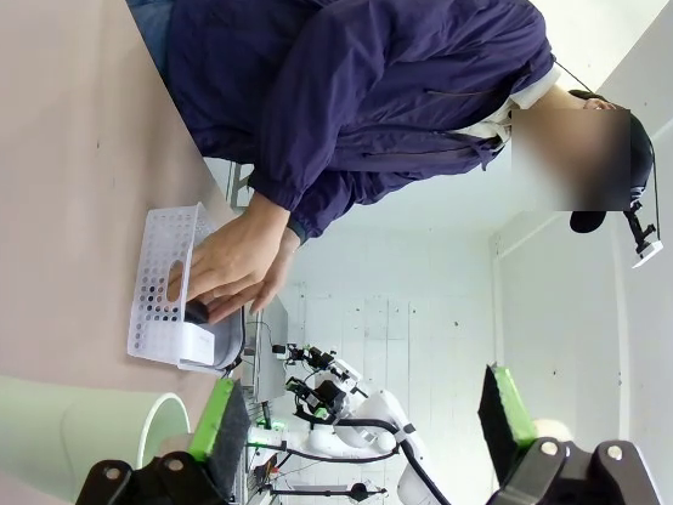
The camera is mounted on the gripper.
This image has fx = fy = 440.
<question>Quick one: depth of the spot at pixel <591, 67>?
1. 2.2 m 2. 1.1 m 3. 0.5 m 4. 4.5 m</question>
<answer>1.</answer>
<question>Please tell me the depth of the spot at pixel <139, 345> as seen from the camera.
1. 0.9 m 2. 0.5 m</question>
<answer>2.</answer>
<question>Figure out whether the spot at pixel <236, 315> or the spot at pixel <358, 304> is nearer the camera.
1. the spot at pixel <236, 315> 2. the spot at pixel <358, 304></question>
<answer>1.</answer>
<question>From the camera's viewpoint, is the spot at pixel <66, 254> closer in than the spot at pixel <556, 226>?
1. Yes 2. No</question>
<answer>1.</answer>
